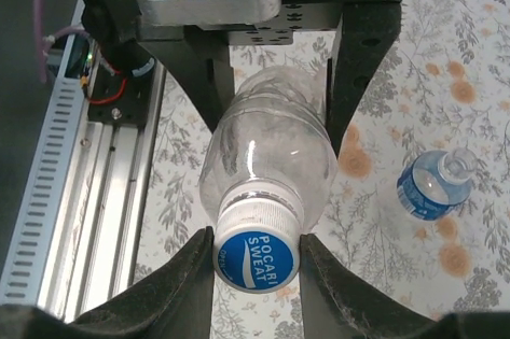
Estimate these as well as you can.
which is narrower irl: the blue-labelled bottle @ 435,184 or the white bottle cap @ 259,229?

The white bottle cap

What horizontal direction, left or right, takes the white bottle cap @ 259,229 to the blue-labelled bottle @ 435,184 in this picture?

Right

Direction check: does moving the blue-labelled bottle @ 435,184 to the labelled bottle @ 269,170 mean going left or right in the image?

Left

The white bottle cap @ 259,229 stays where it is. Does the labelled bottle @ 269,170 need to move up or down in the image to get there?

Down

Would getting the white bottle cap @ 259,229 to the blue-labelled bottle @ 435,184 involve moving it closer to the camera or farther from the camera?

Farther

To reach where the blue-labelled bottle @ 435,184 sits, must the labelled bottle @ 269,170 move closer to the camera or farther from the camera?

Farther

